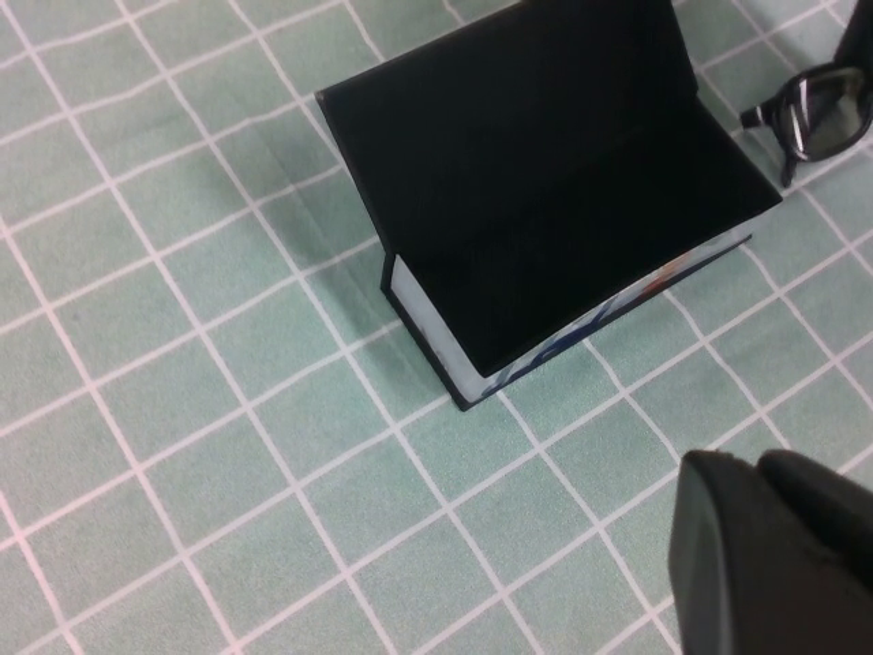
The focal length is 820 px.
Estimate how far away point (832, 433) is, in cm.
35.4
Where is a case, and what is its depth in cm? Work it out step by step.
Pixel: (546, 191)
Edge pixels: (385, 255), (695, 77)
Span in the image = √((695 − 385)² + (255 − 77)²) = 357 px
True span ≈ 15.6 cm
Depth = focal length × true span ÷ span in the image = 820 × 15.6 ÷ 357 = 35.8 cm
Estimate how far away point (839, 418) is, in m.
0.357
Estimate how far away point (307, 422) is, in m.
0.334
